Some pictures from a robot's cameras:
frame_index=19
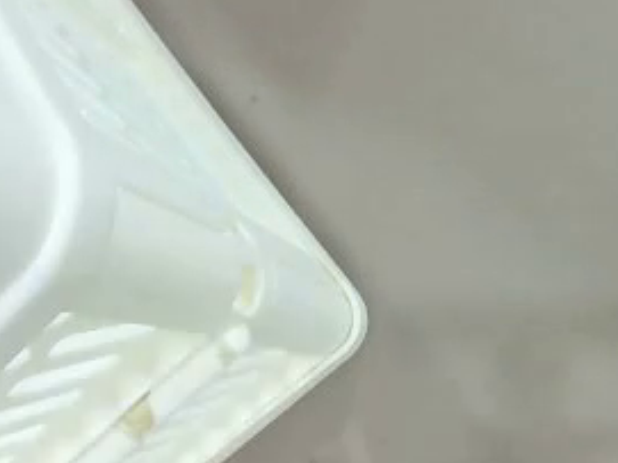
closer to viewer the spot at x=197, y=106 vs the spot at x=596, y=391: spot at x=596, y=391
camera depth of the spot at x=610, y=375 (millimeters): 232
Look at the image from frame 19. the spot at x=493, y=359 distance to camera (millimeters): 243
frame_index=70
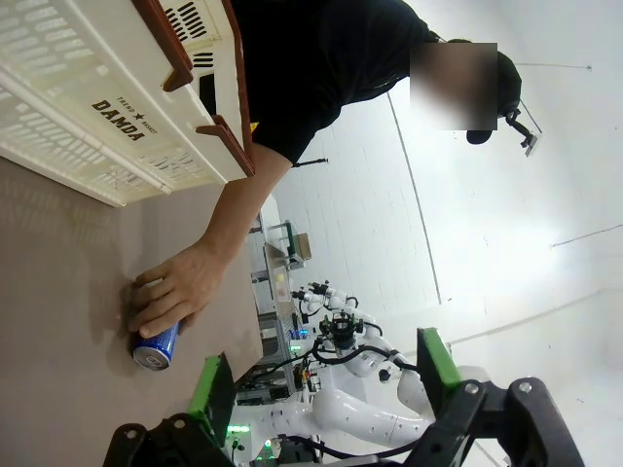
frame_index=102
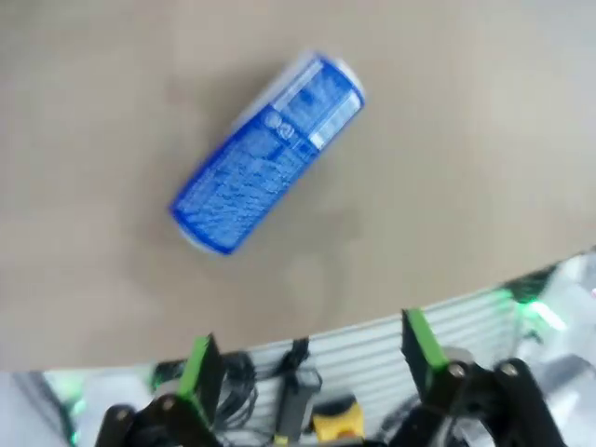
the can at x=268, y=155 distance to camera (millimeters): 187
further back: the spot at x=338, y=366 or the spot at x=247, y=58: spot at x=338, y=366
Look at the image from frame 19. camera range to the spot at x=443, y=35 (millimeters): 266
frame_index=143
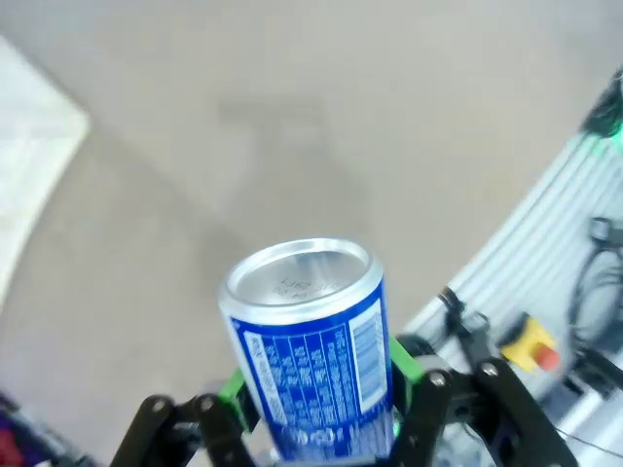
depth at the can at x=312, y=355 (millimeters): 94
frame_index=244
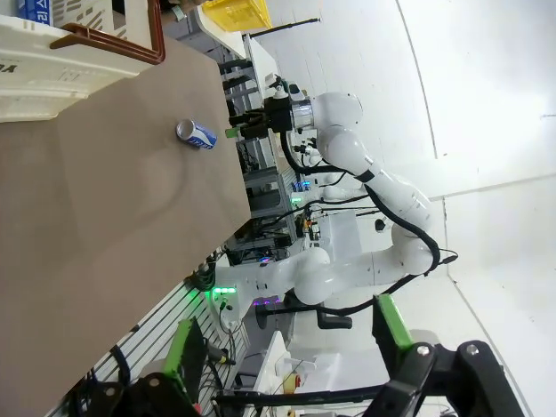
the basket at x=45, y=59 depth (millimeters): 196
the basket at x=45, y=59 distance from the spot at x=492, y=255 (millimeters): 5231
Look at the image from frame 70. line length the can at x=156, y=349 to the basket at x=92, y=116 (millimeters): 297
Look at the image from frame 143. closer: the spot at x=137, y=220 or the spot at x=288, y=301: spot at x=288, y=301
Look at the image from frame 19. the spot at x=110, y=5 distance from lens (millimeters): 285
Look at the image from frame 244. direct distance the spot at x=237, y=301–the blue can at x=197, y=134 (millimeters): 570
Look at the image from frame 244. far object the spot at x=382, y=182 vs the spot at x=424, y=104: spot at x=424, y=104
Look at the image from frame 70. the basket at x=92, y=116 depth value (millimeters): 230
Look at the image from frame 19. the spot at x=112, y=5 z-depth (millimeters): 287
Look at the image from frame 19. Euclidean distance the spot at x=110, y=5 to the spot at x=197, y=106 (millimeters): 52
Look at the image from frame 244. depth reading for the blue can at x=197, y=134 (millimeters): 746
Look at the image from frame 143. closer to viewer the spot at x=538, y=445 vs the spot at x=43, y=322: spot at x=538, y=445
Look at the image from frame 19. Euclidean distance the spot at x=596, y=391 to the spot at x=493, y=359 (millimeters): 33
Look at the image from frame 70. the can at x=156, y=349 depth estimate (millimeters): 407
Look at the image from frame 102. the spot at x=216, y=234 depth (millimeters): 194
